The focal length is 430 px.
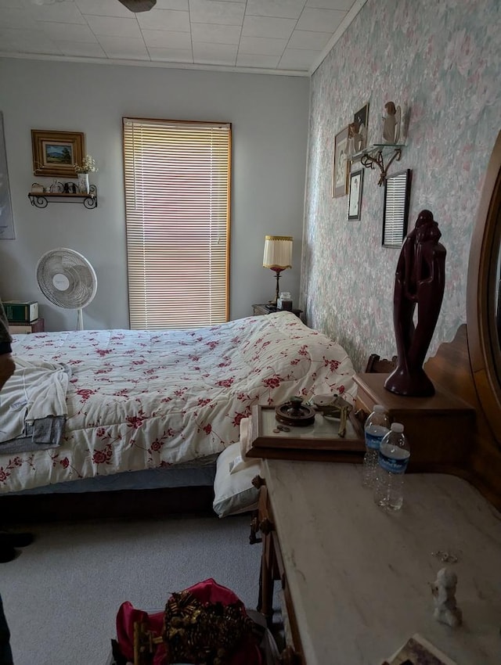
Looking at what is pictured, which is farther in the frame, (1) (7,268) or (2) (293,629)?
(1) (7,268)

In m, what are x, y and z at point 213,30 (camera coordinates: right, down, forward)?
(-0.25, -2.06, 2.90)

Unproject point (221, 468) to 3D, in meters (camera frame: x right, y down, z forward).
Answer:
(-0.11, 0.54, 1.70)

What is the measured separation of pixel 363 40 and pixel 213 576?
9.15 feet

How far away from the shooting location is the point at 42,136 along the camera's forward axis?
354 cm

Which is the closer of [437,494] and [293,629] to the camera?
[293,629]

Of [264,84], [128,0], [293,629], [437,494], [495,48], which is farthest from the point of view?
[264,84]

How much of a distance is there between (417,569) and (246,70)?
12.7 ft

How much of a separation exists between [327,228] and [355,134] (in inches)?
33.0

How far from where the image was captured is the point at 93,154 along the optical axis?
143 inches

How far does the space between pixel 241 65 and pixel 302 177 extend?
1.03 m

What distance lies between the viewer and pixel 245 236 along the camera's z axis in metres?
3.90

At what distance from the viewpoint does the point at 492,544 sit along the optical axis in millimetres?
836

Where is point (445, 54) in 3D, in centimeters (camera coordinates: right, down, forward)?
(69, -98, 150)

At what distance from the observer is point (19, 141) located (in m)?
3.55

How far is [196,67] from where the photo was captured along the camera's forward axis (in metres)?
3.54

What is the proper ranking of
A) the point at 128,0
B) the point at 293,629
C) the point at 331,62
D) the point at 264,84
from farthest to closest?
the point at 264,84, the point at 331,62, the point at 128,0, the point at 293,629

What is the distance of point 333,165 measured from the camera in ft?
9.69

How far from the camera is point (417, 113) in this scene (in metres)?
1.70

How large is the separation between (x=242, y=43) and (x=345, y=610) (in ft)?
11.6

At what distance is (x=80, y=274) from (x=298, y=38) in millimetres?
2376

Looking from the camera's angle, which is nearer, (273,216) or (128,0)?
(128,0)

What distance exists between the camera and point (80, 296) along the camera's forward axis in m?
3.45
